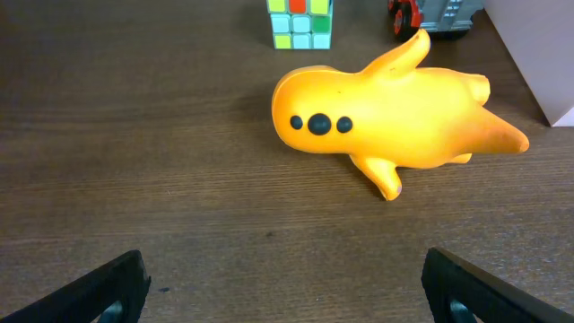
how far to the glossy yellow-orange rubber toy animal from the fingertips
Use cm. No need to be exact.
12

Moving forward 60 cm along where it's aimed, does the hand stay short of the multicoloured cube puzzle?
nope

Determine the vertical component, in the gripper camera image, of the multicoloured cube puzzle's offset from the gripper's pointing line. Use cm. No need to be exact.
7 up

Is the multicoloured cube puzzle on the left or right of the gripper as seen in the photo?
right

